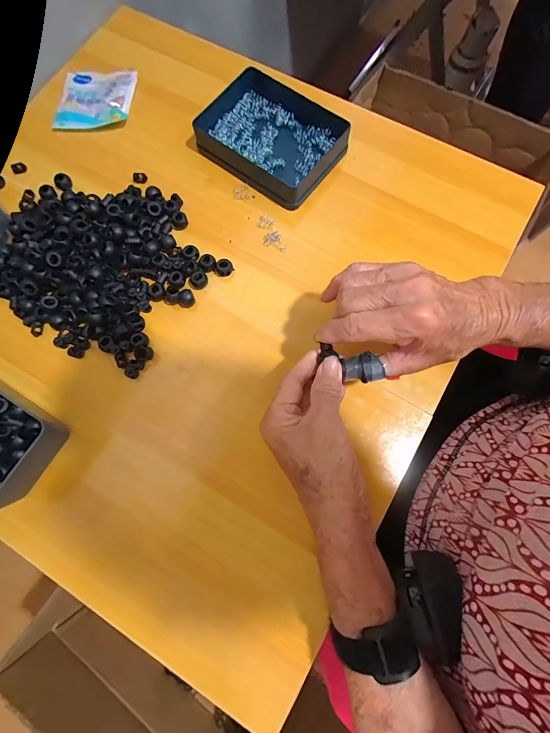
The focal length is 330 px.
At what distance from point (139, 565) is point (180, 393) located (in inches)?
6.04

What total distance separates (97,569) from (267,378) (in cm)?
22.5

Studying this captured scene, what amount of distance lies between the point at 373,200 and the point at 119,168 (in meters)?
0.299

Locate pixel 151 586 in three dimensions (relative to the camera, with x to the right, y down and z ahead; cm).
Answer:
(-10.5, 18.8, 28.2)

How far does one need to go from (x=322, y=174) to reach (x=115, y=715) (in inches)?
33.89

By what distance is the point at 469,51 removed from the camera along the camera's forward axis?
0.806 meters

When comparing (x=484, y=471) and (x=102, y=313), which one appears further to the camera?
(x=102, y=313)

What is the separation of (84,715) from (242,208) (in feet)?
2.494

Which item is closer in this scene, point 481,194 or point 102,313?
point 102,313

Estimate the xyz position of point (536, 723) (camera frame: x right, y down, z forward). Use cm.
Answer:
(13.9, 19.0, 17.6)

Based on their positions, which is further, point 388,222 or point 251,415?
point 388,222

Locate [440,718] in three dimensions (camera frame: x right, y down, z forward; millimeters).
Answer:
(113, 240, 225)

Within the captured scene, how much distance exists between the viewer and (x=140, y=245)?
1.140ft

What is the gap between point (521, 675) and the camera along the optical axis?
186mm

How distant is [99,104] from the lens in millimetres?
411

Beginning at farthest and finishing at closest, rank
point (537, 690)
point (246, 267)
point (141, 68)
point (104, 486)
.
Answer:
1. point (141, 68)
2. point (246, 267)
3. point (104, 486)
4. point (537, 690)

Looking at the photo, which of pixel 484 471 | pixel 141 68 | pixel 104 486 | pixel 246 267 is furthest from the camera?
pixel 141 68

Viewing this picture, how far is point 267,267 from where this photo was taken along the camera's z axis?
354 mm

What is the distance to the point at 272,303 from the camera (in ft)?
1.131

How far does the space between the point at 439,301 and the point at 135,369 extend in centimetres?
27.2

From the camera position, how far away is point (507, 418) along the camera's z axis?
306 mm

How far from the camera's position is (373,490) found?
29.9cm

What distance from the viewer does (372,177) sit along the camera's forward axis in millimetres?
377
